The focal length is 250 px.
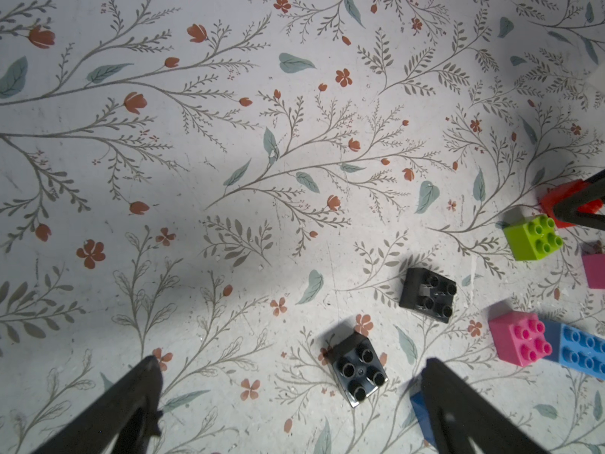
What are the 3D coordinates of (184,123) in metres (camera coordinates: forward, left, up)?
(0.192, 0.090, 0.073)

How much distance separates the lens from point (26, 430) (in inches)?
5.66

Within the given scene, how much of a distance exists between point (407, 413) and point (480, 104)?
280 mm

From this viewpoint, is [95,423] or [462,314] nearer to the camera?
[95,423]

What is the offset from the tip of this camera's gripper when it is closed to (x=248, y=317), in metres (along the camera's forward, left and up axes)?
(0.086, 0.038, -0.010)

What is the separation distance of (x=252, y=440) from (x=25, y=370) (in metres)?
0.14

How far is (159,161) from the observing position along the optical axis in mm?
183

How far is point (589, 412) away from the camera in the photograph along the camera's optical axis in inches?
9.34

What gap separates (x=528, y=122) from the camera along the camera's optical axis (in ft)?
0.91

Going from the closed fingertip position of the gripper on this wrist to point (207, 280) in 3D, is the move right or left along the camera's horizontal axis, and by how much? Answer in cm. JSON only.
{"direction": "left", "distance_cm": 6.6}

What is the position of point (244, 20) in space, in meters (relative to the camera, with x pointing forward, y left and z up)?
(0.217, 0.050, 0.165)

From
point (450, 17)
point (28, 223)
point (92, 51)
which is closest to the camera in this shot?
point (28, 223)

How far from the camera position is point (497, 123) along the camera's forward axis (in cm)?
26.5

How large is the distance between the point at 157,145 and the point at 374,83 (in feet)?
0.64

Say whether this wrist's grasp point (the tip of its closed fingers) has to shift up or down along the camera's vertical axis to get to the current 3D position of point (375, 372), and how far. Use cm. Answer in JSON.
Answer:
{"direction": "down", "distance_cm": 4.2}

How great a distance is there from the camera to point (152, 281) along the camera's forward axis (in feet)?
0.56

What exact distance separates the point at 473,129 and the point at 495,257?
0.389 feet

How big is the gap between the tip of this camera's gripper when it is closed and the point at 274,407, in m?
0.11

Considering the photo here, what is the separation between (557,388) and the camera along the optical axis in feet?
0.77

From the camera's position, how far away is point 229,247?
0.18 meters

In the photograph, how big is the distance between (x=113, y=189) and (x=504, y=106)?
0.37m

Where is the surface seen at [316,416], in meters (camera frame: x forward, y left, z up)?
(0.181, -0.010, -0.127)

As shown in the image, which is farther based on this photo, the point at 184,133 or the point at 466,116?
the point at 466,116

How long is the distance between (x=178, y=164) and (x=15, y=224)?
10.3cm

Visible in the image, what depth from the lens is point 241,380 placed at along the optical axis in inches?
6.84

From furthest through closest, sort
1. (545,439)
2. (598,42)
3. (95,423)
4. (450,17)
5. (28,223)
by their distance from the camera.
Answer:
(598,42), (450,17), (545,439), (28,223), (95,423)

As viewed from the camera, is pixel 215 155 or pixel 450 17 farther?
pixel 450 17
